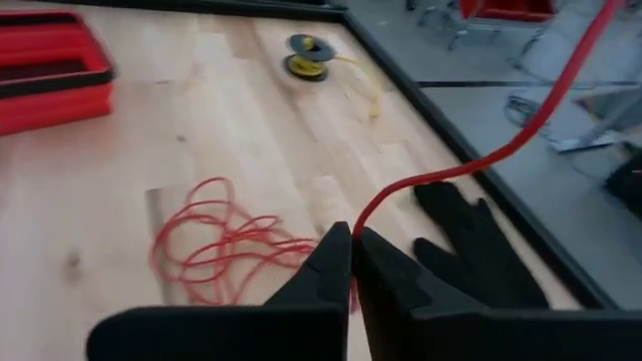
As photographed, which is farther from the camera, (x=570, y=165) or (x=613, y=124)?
(x=613, y=124)

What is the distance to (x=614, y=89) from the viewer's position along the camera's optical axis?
9.772 ft

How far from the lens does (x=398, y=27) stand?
108.29 inches

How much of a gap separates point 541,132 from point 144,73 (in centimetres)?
248.8

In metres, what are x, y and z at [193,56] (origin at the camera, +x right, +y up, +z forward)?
(-0.167, 0.162, 0.417)

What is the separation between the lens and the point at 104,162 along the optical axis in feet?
0.925

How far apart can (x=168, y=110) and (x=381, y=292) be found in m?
0.338

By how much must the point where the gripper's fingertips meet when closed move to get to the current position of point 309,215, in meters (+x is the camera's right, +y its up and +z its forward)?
(-0.023, -0.012, 0.194)

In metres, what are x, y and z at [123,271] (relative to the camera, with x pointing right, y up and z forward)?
(-0.141, -0.063, 0.229)

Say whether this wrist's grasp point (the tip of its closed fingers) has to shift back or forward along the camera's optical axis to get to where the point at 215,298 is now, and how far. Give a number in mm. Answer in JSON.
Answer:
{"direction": "forward", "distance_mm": 125}

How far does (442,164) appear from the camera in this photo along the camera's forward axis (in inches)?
15.99

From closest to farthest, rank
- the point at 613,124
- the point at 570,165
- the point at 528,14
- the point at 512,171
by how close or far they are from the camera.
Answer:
the point at 512,171, the point at 570,165, the point at 613,124, the point at 528,14

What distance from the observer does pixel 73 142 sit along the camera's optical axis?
287 millimetres

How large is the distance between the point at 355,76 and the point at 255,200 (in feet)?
0.934

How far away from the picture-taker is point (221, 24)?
48.8 cm

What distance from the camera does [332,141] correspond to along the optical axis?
38.0cm

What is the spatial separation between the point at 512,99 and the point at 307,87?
2.467 m

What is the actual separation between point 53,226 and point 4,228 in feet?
0.092

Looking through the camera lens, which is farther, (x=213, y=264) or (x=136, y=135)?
(x=136, y=135)

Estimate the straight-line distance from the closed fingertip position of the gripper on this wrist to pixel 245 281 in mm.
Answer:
165

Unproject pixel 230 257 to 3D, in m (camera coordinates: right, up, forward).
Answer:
(-0.073, -0.059, 0.257)

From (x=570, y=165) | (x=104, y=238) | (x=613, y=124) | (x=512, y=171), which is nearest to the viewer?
(x=104, y=238)

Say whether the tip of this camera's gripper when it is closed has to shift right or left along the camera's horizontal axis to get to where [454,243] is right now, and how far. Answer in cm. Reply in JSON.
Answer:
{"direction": "right", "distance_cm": 11.8}

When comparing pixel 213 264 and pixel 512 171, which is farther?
pixel 512 171

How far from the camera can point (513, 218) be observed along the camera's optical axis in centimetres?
36.4

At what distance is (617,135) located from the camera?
2373 millimetres

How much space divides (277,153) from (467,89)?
7.696 feet
